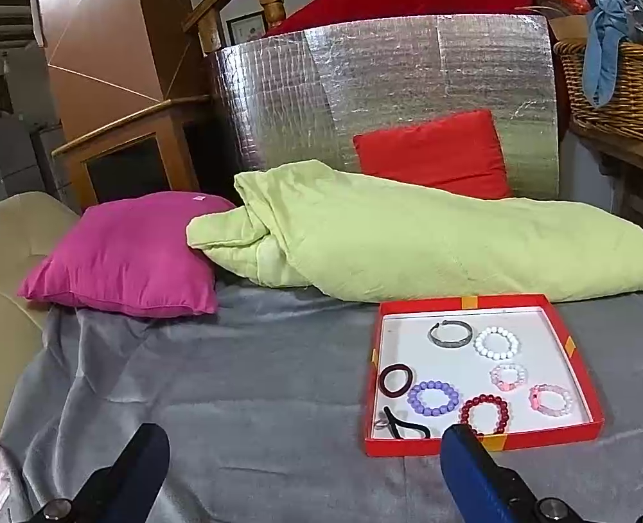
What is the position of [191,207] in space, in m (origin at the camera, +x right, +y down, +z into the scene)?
(-0.268, -0.119, 0.791)

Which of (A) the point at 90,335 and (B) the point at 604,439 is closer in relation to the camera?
(B) the point at 604,439

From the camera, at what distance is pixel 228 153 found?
120.5 centimetres

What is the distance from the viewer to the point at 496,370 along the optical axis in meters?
0.45

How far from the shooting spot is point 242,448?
41.7 cm

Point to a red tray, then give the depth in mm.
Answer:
(497, 442), 341 mm

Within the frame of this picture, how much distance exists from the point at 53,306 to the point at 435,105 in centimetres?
110.0

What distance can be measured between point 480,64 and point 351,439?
3.459 ft

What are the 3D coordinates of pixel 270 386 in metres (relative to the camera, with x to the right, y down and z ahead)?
(-0.069, 0.170, 0.516)

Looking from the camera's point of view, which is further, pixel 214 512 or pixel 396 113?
pixel 396 113

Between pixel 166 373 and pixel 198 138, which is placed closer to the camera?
pixel 166 373

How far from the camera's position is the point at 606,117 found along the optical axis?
687 millimetres

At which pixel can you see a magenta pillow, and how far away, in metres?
(128, 255), 0.675 metres

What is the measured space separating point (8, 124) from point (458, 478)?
16.429 feet

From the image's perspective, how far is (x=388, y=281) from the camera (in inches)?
24.19

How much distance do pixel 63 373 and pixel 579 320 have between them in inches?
34.55

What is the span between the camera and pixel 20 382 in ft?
1.71

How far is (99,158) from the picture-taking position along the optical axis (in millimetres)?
1028

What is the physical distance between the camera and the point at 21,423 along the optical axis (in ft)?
1.55
